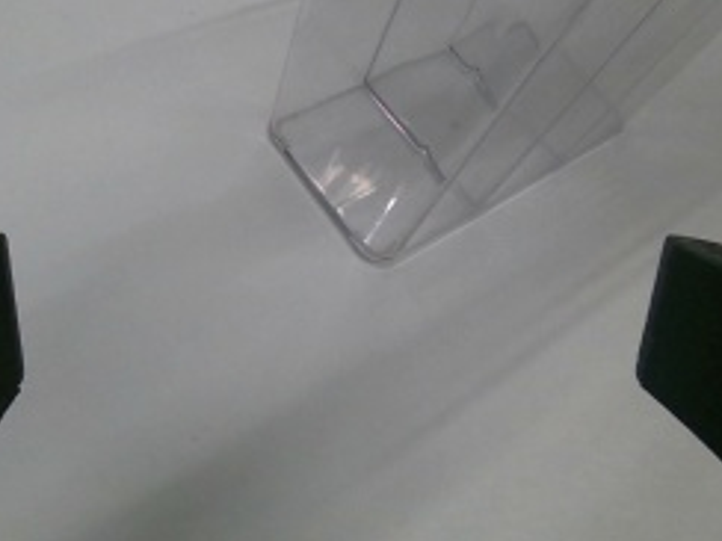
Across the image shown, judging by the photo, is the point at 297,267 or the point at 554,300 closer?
the point at 297,267

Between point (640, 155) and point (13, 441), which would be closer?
point (13, 441)

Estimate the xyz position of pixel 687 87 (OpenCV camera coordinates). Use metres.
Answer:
(0.129, -0.073, 0.268)

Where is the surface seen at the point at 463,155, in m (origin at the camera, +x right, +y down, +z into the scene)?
(0.025, -0.029, 0.163)

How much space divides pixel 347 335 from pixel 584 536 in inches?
3.05

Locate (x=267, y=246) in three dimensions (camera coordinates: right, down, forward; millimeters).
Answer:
(-27, -7, 179)

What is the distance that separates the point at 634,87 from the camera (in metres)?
0.199

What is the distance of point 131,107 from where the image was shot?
185mm

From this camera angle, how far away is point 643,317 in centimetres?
20.8

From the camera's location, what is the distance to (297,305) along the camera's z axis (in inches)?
6.84

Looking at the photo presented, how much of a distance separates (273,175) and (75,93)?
0.211ft

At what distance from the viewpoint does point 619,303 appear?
0.208 metres

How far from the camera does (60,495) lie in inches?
5.34

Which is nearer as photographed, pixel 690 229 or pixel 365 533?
pixel 365 533

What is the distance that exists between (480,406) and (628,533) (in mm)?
48

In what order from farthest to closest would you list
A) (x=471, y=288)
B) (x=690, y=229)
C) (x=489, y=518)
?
(x=690, y=229) → (x=471, y=288) → (x=489, y=518)

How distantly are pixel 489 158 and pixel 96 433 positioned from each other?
120 millimetres

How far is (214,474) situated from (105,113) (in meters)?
0.108

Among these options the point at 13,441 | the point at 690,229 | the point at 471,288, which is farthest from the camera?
the point at 690,229

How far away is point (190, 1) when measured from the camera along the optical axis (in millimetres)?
211

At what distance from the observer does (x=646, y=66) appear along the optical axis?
188 mm

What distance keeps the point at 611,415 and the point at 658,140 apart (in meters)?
0.113

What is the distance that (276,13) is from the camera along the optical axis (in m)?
0.220
